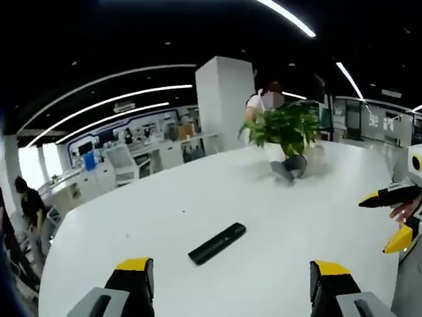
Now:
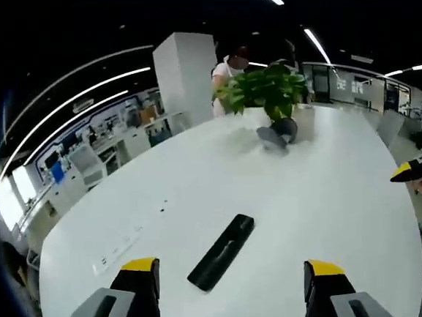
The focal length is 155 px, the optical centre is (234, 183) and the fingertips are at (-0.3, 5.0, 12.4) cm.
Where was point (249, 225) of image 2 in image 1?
[240, 232]
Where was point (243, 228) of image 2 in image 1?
[236, 232]
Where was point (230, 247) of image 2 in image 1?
[224, 242]
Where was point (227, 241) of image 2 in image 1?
[224, 237]
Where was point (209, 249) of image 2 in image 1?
[209, 240]
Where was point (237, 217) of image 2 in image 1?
[234, 224]
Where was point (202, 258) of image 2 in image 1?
[202, 244]
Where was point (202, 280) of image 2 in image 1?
[198, 259]
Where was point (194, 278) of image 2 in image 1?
[193, 255]
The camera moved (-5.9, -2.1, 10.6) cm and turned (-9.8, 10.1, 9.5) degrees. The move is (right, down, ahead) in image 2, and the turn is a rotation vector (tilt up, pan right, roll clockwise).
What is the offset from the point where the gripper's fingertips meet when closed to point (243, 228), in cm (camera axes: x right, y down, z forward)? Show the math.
In image 1: (236, 232)
Lens distortion: small
With the camera's turn undone = (236, 232) rotated by (9.8, -10.1, -9.5) degrees = (215, 206)
Disparity in x = 215 - 243 = -28 px
Pixels from centre = 215 - 234 = -19 px
Depth = (focal length * move right - pixels from centre * move ahead) / disparity = (155 * (-5.9) - (-19) * 10.6) / (-28) = (-914.5 - (-201.4)) / (-28) = -713.1 / (-28) = 25.5 cm
Right of the camera = (x - centre x) * depth / focal length = (243 - 234) * 25.5 / 155 = 1.5 cm
Down from the camera = (y - centre y) * depth / focal length = (228 - 183) * 25.5 / 155 = 7.4 cm
From the fingertips = (right, down, depth) - fingertips = (1.5, 7.4, 25.5) - (-0.3, 5.0, 12.4) = (1.8, 2.4, 13.1) cm
If I closed now, would that point be between the fingertips? no
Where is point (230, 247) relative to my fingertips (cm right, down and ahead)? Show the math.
In image 1: (224, 242)
Lens distortion: small
With the camera's turn undone = (224, 242) rotated by (9.8, -10.1, -9.5) degrees = (205, 217)
Disparity in y = 217 - 247 = -30 px
Pixels from centre = 217 - 183 = 34 px
Depth = (focal length * move down - pixels from centre * move ahead) / disparity = (155 * (-2.1) - 34 * 10.6) / (-30) = (-325.5 - 360.4) / (-30) = -685.9 / (-30) = 22.9 cm
Right of the camera ≈ -0.5 cm
Down from the camera ≈ 10.1 cm
From the fingertips = (right, down, depth) - fingertips = (-0.5, 10.1, 22.9) - (-0.3, 5.0, 12.4) = (-0.2, 5.1, 10.5) cm
If I closed now, would that point be between the fingertips? no
